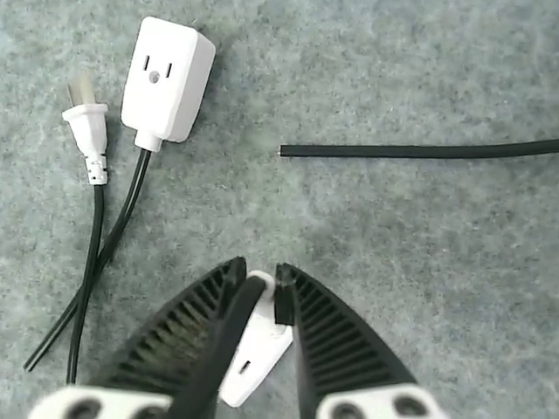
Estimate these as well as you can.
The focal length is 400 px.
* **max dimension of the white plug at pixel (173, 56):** 0.06 metres
